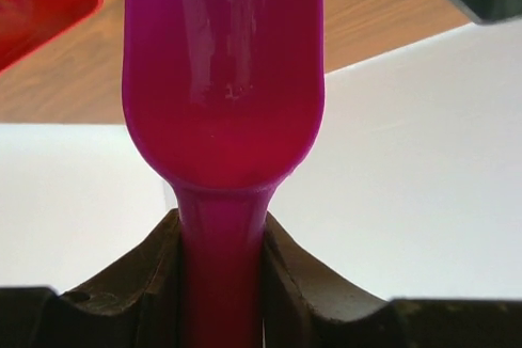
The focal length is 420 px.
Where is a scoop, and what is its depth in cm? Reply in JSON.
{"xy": [222, 50], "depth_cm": 10.0}
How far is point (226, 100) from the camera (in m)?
0.101
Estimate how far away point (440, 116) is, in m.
0.471
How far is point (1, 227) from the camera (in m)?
0.573
